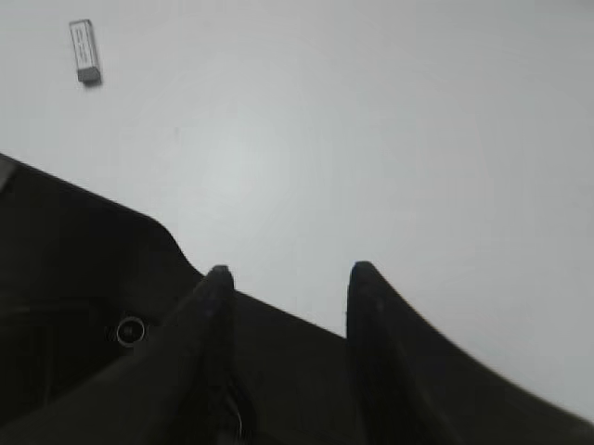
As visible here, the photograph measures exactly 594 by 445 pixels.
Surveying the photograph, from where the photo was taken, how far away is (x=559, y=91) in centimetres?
36.4

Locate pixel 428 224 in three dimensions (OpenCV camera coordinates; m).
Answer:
(0.093, 0.014, 0.329)

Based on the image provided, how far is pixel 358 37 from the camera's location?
375 millimetres

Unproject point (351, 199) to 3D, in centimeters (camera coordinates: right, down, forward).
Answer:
(3.8, -0.4, 33.3)

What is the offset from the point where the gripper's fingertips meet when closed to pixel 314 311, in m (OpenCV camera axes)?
(0.012, 0.047, 0.188)

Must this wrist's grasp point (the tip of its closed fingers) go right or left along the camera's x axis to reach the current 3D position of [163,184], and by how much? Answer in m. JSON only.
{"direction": "left", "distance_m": 0.098}

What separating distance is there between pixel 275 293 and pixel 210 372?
226mm

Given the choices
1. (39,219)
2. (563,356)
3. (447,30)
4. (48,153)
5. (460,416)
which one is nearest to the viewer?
(460,416)

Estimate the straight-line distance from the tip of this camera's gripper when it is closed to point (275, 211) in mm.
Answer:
210

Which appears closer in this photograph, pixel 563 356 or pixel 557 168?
pixel 563 356

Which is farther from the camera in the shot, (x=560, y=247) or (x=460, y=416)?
(x=560, y=247)

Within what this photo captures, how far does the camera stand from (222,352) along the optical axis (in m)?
0.100

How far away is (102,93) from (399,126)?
23.1cm

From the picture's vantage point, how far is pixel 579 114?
1.176 feet

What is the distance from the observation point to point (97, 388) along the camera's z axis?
0.067 m

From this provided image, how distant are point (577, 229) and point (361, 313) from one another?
29.3 centimetres

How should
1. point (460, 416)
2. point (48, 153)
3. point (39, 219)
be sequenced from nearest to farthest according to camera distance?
point (460, 416), point (48, 153), point (39, 219)

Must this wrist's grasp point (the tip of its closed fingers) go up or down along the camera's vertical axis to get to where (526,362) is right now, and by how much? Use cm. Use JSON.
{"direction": "down", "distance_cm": 7.8}

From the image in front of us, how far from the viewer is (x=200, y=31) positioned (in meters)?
0.372

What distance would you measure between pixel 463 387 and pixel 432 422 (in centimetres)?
1.1

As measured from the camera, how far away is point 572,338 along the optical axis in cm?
30.7

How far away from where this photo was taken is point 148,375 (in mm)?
70

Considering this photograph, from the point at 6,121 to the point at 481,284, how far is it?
36.7 centimetres

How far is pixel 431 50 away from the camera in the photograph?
1.222ft

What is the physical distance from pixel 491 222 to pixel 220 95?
8.82 inches

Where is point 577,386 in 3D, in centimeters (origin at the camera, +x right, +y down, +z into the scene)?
(18.1, 11.8, 29.8)
